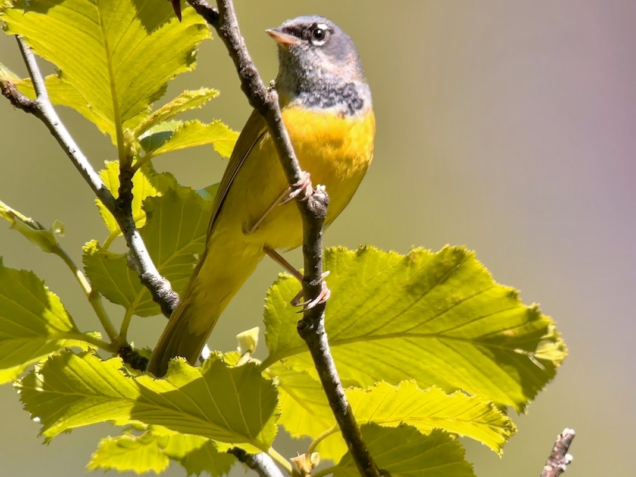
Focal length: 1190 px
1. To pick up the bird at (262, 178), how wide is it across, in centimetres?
4.1 centimetres or so.
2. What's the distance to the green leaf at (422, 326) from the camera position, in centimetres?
Somewhere near 30.2 centimetres.
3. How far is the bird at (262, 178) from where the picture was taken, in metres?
Roughly 0.383 metres.
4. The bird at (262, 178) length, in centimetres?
Around 12.8 centimetres long.
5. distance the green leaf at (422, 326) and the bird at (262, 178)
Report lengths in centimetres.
Around 10.1 centimetres.
